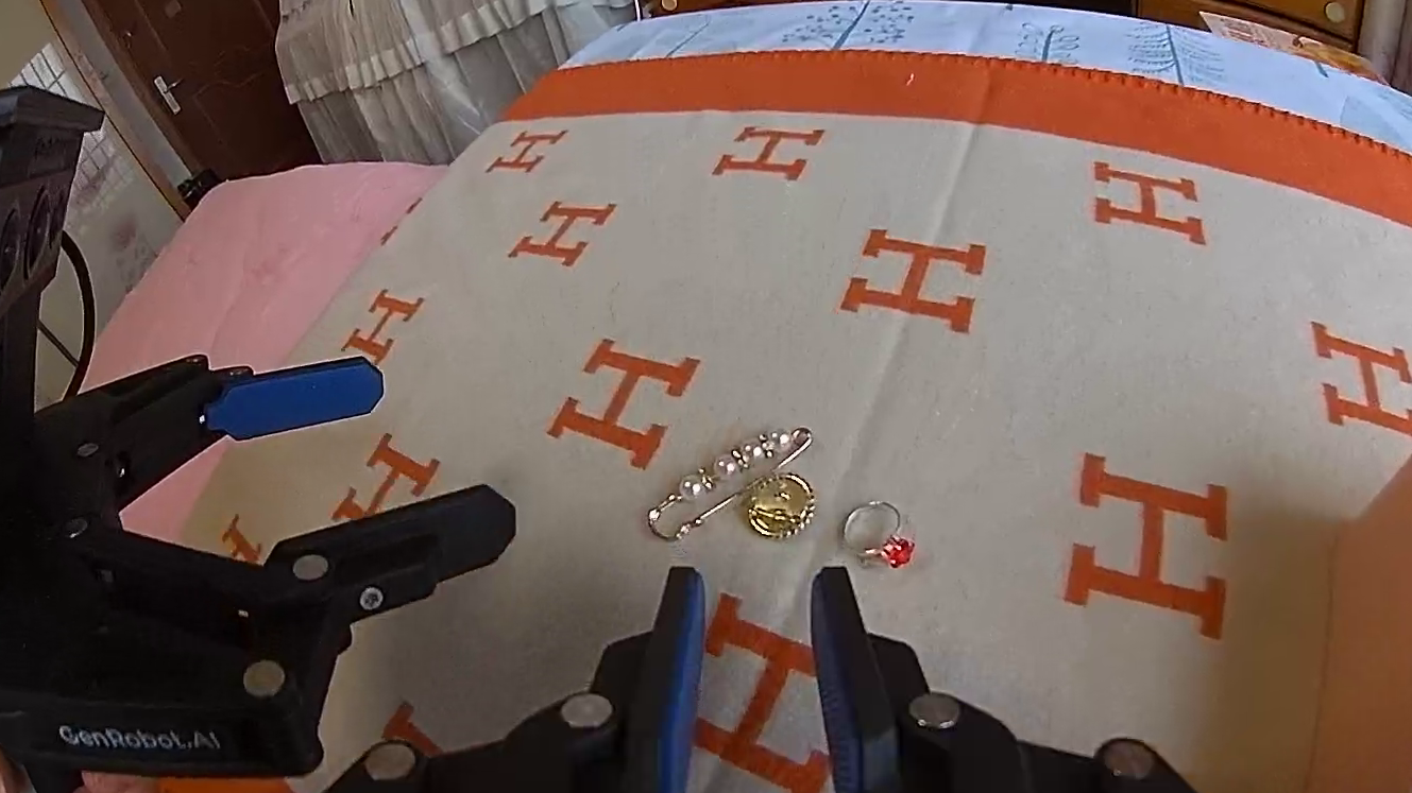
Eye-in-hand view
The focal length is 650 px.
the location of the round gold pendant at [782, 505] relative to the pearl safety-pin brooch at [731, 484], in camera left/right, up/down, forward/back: 15 millimeters right, 5 millimeters down and 10 millimeters back
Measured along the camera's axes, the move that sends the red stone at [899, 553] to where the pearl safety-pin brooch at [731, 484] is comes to 44 millimeters left, 15 millimeters up and 29 millimeters forward.
